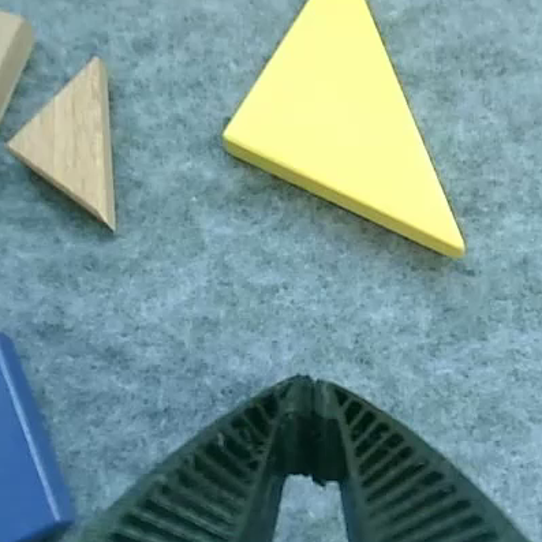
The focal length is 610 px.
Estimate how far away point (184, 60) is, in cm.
17.5
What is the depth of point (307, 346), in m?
0.153
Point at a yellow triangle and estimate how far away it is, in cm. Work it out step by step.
Position in the image: (324, 120)
Edges: (253, 164), (406, 102)
Size in pixels = √((406 - 253)² + (164 - 102)²) = 165 px
Actual size ≈ 4.4 cm
Depth = focal length · actual size / size in pixels = 610 · 4.4 / 165 = 16.3 cm
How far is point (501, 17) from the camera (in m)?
0.182
